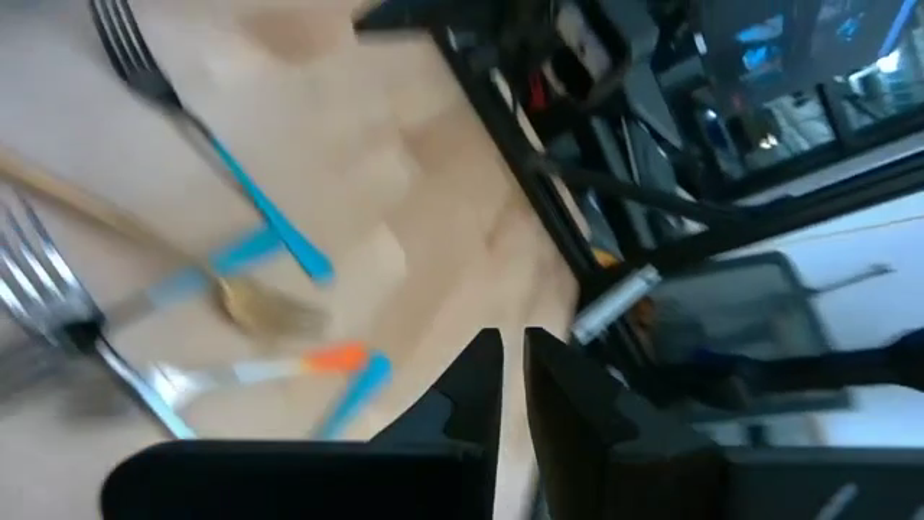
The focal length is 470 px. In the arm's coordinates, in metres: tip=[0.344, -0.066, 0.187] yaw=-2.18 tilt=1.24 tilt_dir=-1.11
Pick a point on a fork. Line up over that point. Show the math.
Fork: pixel (49, 304)
Where the gripper would land: (133, 461)
Gap right in the image ≈ -0.056 m
Gap up in the image ≈ 0.052 m
Image right, in the arm's axes = (cos(yaw), sin(yaw)) = (cos(-2.18), sin(-2.18)) = (-0.572, -0.820)
Image up, in the arm's axes = (-sin(yaw), cos(yaw)) = (0.820, -0.572)
Move = gap right × image right + gap up × image up = -0.056 × (-0.572, -0.820) + 0.052 × (0.820, -0.572) = (0.075, 0.016) m
Target = tip + move = (0.344, -0.066) + (0.075, 0.016) = (0.419, -0.050) m
Length of the move = √(0.075² + 0.016²) = 0.077 m
Lined up to begin with (within 0.02 m)? 0.077 ≥ 0.02, so no
